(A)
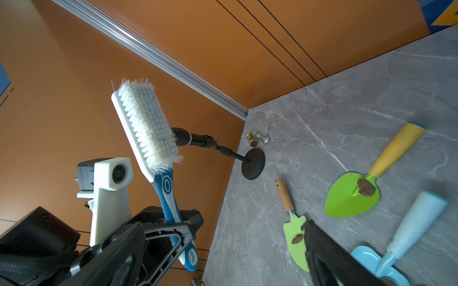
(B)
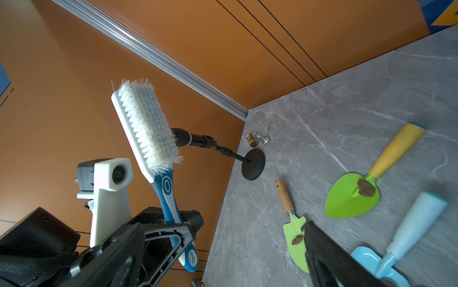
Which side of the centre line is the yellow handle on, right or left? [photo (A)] right
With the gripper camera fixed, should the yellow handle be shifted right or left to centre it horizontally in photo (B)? left
